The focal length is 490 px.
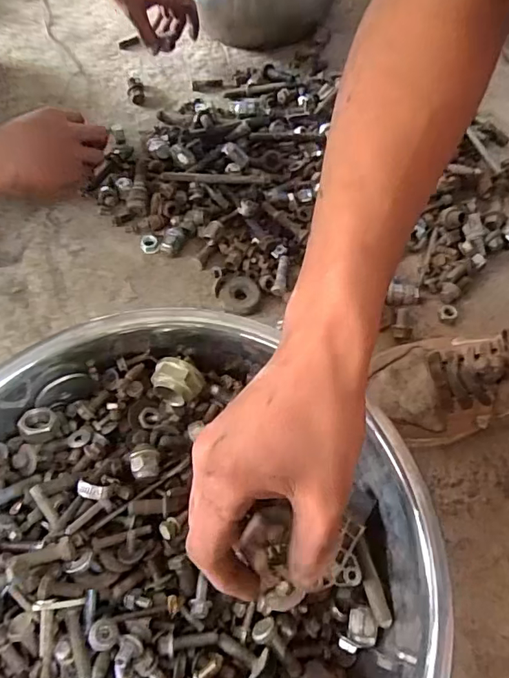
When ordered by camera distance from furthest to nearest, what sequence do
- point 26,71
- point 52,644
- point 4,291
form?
point 26,71
point 4,291
point 52,644

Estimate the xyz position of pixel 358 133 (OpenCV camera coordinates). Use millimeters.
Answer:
(53, -105, 251)

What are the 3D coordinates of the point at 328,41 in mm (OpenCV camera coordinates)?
(117, -471, 774)

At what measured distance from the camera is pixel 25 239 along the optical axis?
0.57 meters

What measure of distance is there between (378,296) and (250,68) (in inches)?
24.79

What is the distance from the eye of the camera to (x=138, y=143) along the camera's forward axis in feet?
2.13

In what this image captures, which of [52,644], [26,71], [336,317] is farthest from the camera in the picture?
[26,71]

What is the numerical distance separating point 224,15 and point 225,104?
15.4 cm

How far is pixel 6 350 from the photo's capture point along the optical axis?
1.646 feet

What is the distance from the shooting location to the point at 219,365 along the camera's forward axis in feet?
1.41

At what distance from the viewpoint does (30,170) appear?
0.47 metres

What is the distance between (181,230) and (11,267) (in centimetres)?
19.5

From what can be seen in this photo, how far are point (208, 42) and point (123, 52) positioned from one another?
13.3 cm

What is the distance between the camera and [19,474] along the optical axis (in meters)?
0.36

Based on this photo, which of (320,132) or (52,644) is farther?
(320,132)

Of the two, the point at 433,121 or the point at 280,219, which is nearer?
the point at 433,121

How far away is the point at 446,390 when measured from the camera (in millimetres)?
429

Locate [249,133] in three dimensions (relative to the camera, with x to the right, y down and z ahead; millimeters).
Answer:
(-7, -267, 637)

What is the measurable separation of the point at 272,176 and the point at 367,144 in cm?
38.9

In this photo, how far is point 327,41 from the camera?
77.1 centimetres

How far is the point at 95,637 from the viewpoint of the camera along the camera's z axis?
0.30 m

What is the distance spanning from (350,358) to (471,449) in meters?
0.30

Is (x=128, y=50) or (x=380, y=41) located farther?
(x=128, y=50)
